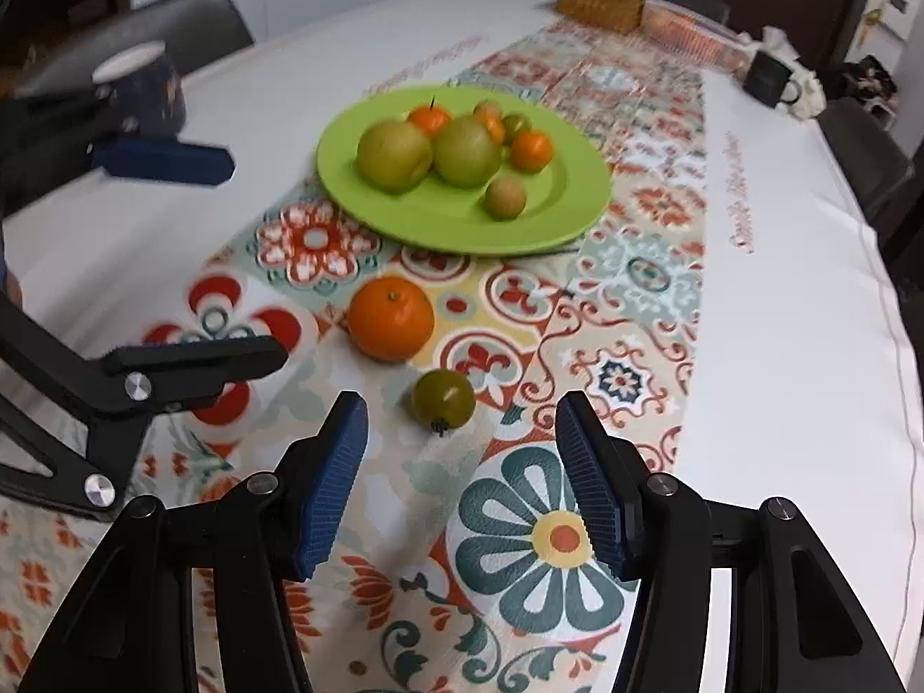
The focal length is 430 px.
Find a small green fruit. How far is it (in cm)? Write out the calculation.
Location: (443, 398)
Endpoints: (416, 381), (469, 420)
Span in the image = √((469 − 416)² + (420 − 381)²) = 66 px
Real span ≈ 2.9 cm
Depth = focal length × real span ÷ span in the image = 430 × 2.9 ÷ 66 = 18.9 cm
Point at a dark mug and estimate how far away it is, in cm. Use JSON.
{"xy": [143, 86], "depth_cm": 26.7}
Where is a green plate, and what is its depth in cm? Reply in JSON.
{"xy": [568, 215], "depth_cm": 28.0}
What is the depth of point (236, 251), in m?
0.249
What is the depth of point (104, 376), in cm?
7.9
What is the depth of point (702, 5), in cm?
95.7
